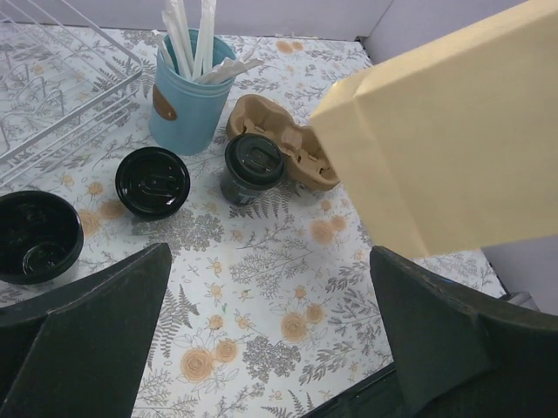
Name the side of the lid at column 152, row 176 where the lidless black cup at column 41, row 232 isn't, right or left. -> right
Which way would a fan aimed from the lid at the lidless black cup push the air, left or right as seen by the camera? -> left
